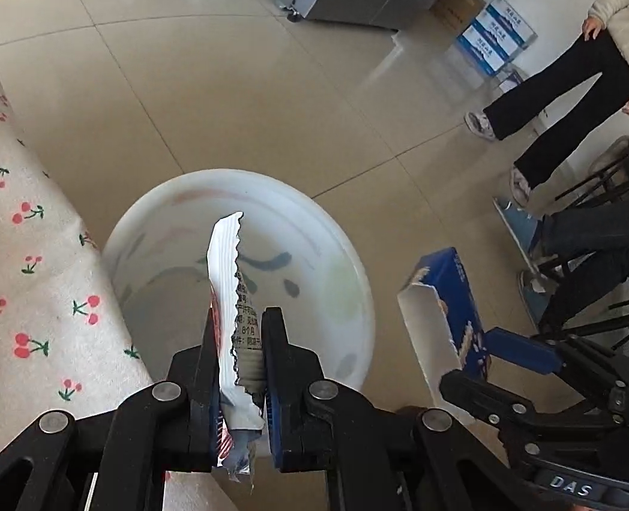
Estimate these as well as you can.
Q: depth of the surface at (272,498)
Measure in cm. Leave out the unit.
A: 46.0
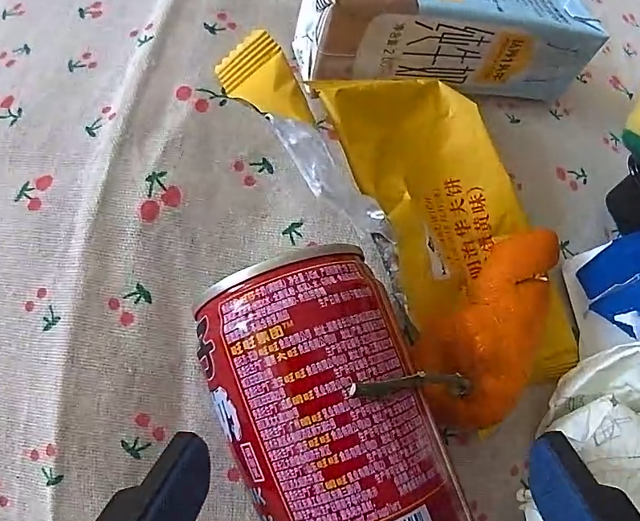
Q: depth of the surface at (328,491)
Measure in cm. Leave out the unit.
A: 9.3
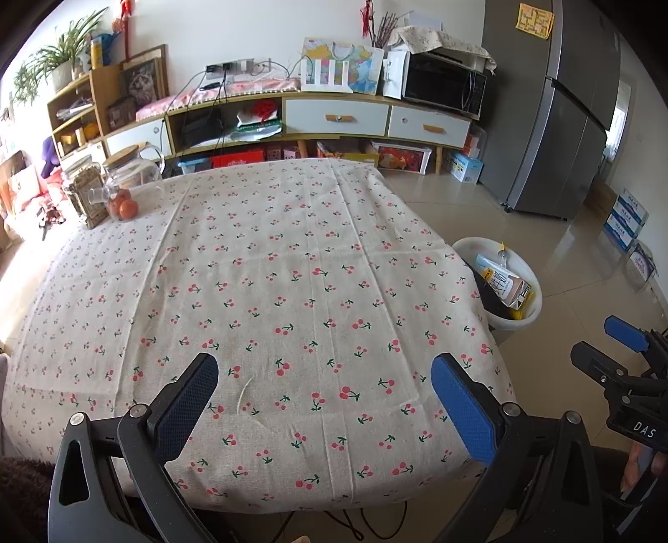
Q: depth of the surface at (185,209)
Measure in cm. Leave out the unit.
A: 38.6
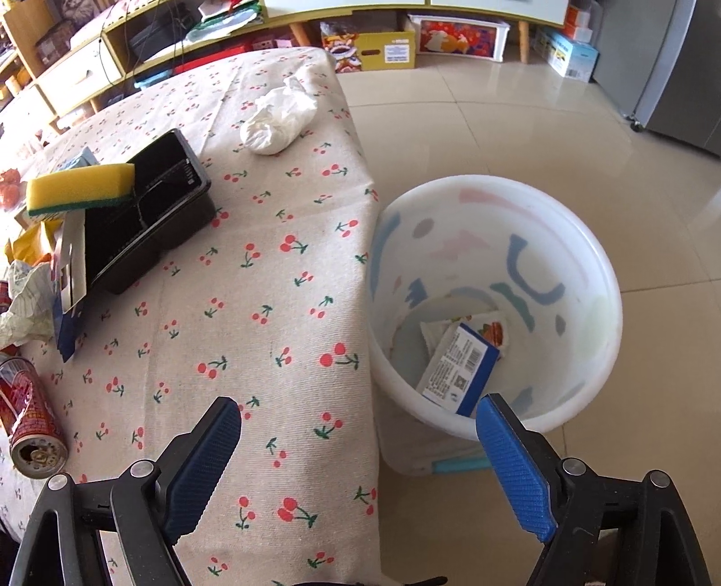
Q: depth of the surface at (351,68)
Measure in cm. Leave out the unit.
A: 83.3
